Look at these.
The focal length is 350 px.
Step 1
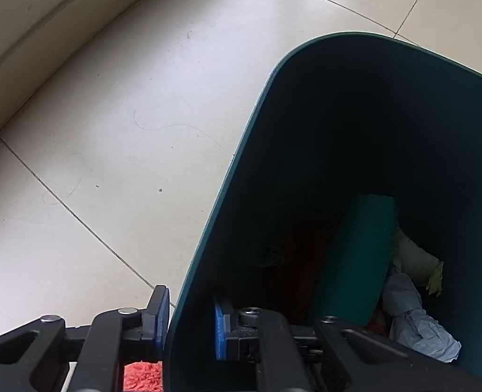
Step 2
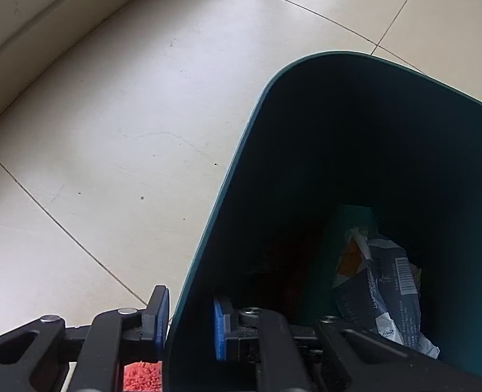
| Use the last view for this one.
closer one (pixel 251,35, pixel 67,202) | pixel 67,202 |
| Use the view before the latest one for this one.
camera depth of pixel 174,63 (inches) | 22.9 |
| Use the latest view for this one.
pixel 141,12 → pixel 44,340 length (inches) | 28.7 |
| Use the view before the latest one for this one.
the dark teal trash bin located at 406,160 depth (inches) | 10.8 |
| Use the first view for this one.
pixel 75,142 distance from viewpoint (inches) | 20.9 |
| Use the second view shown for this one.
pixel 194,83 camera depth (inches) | 22.2 |
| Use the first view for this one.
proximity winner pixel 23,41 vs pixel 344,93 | pixel 344,93 |
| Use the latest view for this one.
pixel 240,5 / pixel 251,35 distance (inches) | 4.0 |
